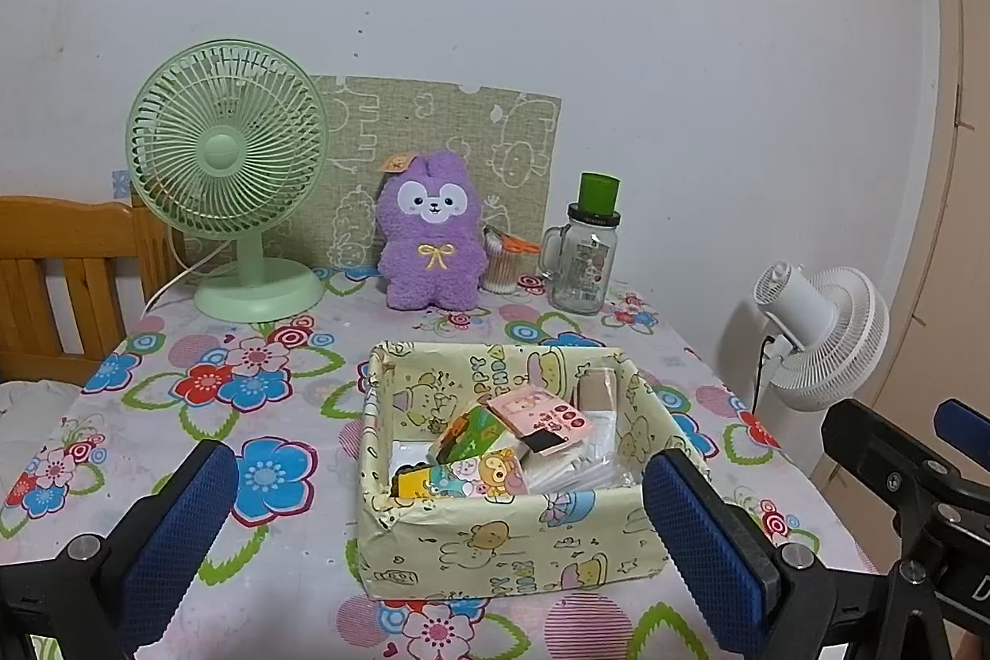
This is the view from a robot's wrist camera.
Edge to edge, how wide is the purple plush bunny? A rough figure will do. Answer: 0.13m.
I want to know how far the green desk fan at (x=229, y=178) is from the camera. A rough figure will do. Answer: 0.44m.
I need the actual distance from the floral table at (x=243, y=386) to the white floor fan at (x=818, y=338), not the on-screen one. A rough figure will do. Answer: 0.88m.
Which one's nearer, the purple plush bunny or the yellow cartoon-print fabric box? Answer: The yellow cartoon-print fabric box.
